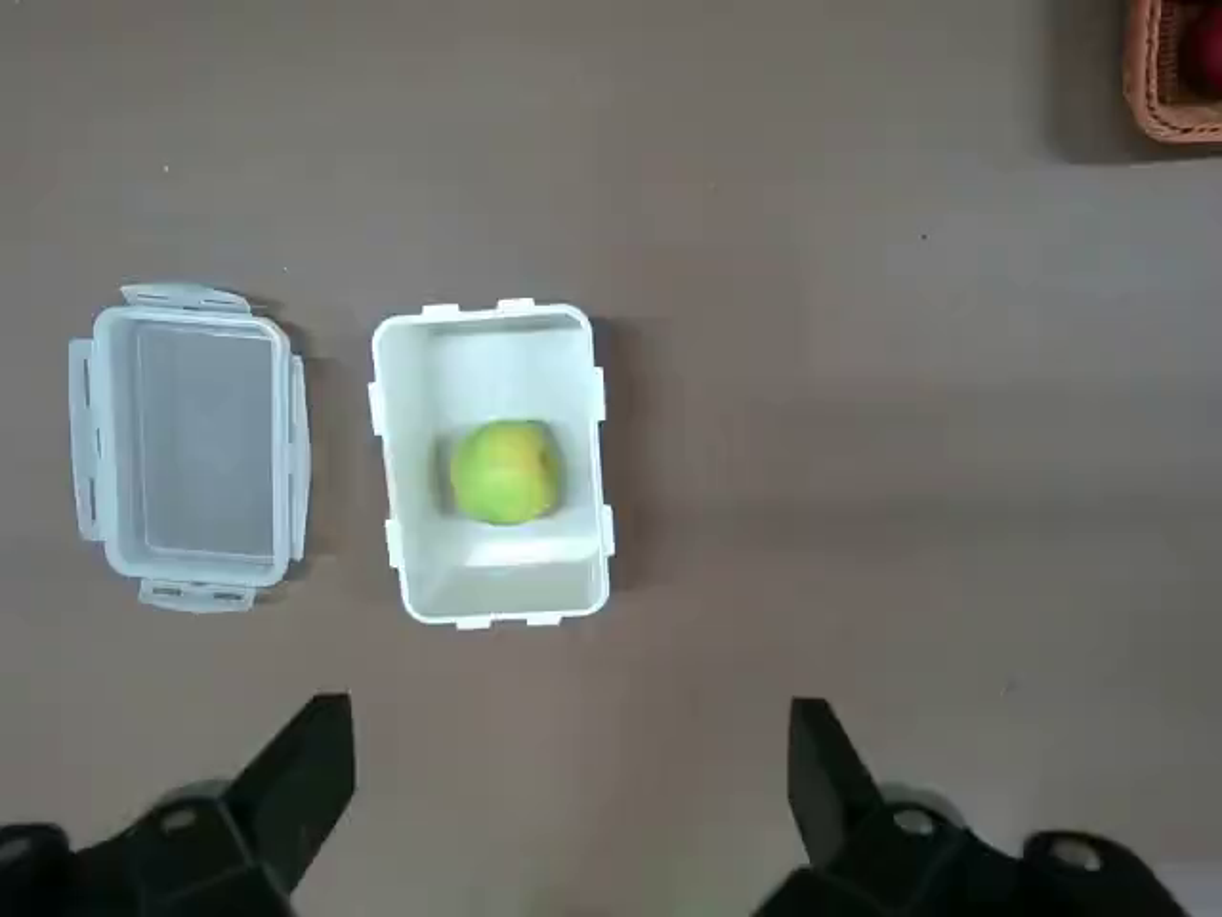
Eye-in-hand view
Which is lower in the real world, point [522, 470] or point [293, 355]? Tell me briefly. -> Of point [522, 470] and point [293, 355], point [293, 355] is lower.
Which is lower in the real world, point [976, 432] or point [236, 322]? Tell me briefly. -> Of point [976, 432] and point [236, 322], point [976, 432] is lower.
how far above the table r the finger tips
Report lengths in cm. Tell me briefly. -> The tool tip's height over the table is 46.3 centimeters.
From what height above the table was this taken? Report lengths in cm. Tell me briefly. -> The camera is 60.8 centimeters above the table.
